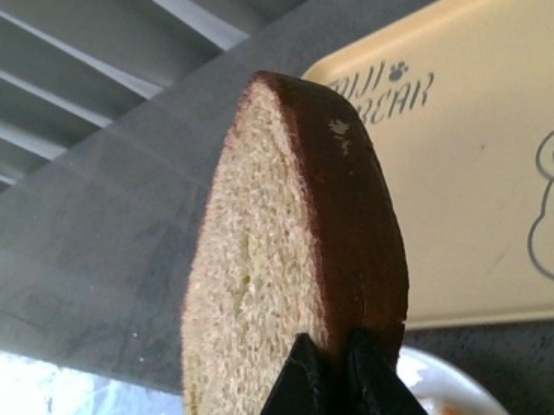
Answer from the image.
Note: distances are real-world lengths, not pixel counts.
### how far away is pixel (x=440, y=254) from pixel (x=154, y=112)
18.3in.

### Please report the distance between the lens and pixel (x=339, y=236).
4.0in.

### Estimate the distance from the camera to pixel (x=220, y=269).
6.1in.

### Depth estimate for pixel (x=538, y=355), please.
10.3in.

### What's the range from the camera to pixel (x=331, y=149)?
4.5in.

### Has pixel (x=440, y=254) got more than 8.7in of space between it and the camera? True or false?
True.

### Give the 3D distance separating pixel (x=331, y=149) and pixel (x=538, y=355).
7.7in.

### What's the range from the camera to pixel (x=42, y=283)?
28.9in.

